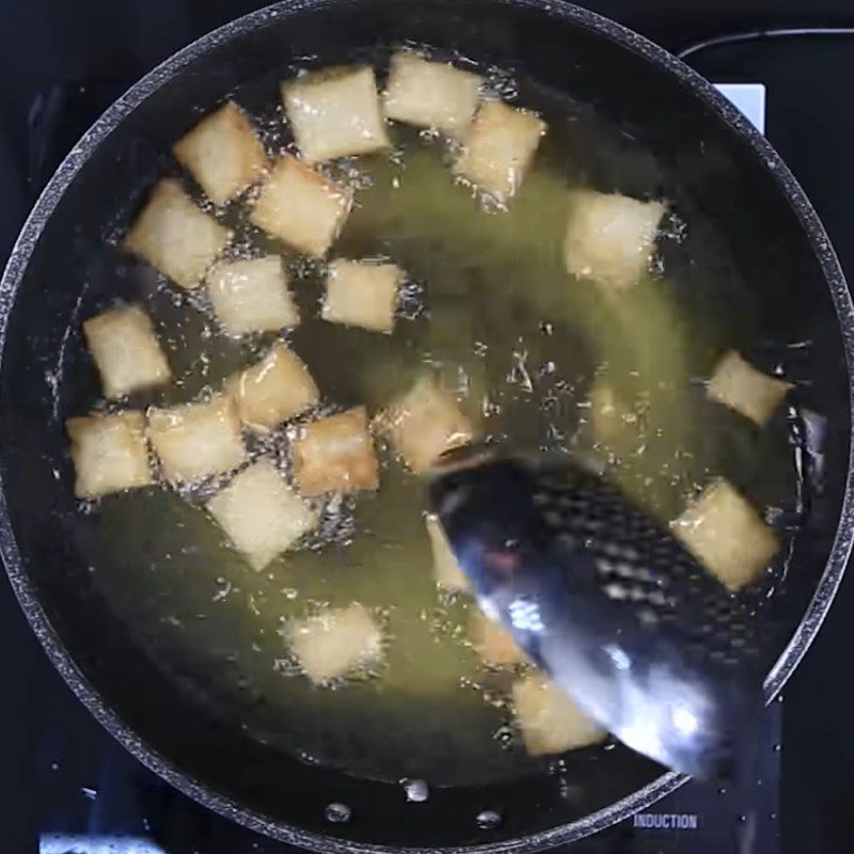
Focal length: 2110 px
Check whether the distance from the camera to the metal slotted spatula @ [606, 606] is below 1400 millimetres.
(a) Yes
(b) No
a
How far back from the lens is the surface at [781, 632]?
(a) 703 millimetres
(b) 105 millimetres
(c) 198 millimetres
(d) 374 millimetres
a
What's the as-the-crow-flies distance from the surface at [449, 252] to the surface at [609, 694]?
(a) 175 millimetres
(b) 81 millimetres
a
